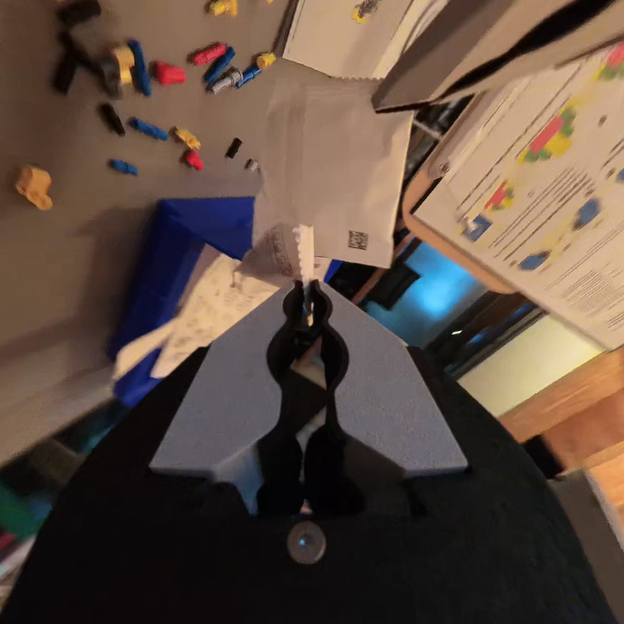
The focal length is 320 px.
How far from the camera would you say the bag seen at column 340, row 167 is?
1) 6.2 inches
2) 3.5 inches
1
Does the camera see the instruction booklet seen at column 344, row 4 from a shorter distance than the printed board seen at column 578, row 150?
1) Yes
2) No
1
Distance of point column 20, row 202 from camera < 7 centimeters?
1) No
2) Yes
1
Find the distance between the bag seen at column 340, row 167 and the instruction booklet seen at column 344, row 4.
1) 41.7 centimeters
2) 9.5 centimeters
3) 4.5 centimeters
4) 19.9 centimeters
4
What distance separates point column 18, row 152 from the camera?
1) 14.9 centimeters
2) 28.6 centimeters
1
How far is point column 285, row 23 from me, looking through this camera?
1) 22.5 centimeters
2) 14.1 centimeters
1
